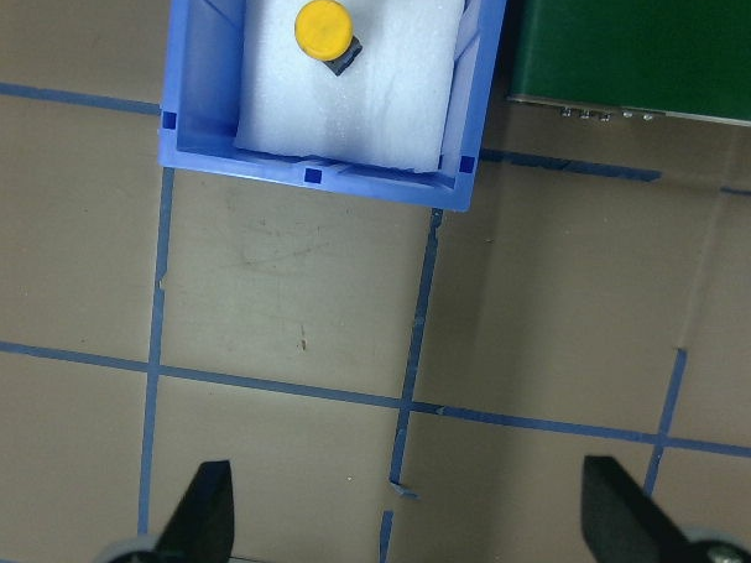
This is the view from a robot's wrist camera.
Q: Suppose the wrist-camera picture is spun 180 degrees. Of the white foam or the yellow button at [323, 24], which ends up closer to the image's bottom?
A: the yellow button
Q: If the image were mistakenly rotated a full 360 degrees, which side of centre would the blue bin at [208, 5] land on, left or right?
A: left
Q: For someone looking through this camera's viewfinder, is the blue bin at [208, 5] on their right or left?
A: left
